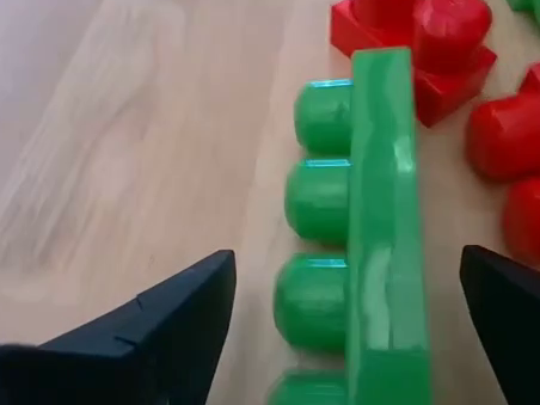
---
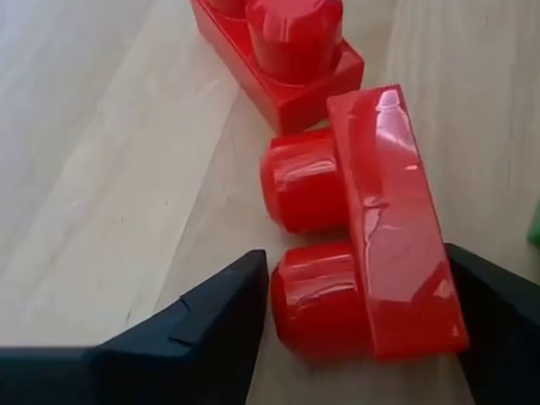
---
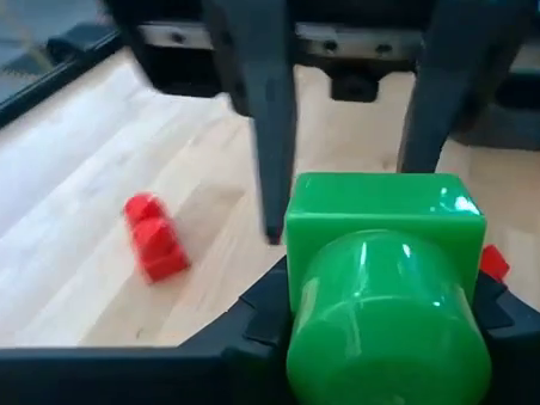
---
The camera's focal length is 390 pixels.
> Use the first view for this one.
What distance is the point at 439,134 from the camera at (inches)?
5.7
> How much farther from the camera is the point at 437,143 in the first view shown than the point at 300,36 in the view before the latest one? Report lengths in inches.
1.5
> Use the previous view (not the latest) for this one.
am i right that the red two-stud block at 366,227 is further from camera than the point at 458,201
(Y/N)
N
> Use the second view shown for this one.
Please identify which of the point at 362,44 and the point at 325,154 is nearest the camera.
point at 325,154
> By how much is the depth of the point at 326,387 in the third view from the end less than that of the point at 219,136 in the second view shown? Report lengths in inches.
1.6
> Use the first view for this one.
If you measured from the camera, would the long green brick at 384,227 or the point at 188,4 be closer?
long green brick at 384,227
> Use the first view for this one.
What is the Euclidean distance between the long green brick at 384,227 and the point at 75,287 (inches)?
4.0
